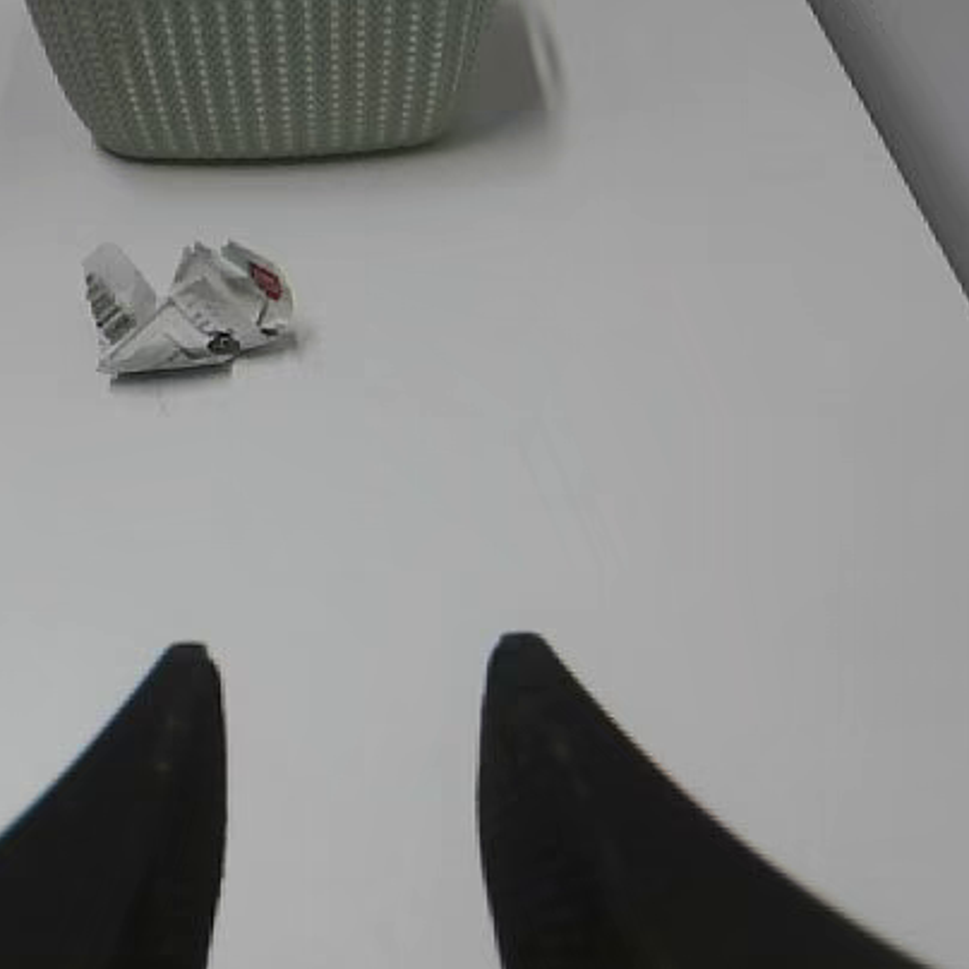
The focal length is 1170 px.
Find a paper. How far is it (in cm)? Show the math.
Pixel: (229, 305)
Opposite edges: (92, 313), (290, 291)
Size in the image = √((290 − 92)² + (313 − 291)²) = 199 px
Real size ≈ 7.6 cm
Depth = focal length × real size / size in the image = 1170 × 7.6 / 199 = 44.7 cm
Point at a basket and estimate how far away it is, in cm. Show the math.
Pixel: (190, 58)
Opposite edges: (49, 58), (473, 58)
Size in the image = 473 − 49 = 424 px
Real size ≈ 17.4 cm
Depth = focal length × real size / size in the image = 1170 × 17.4 / 424 = 48.0 cm
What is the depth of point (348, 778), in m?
0.344
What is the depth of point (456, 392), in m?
0.435
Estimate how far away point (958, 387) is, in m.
0.431
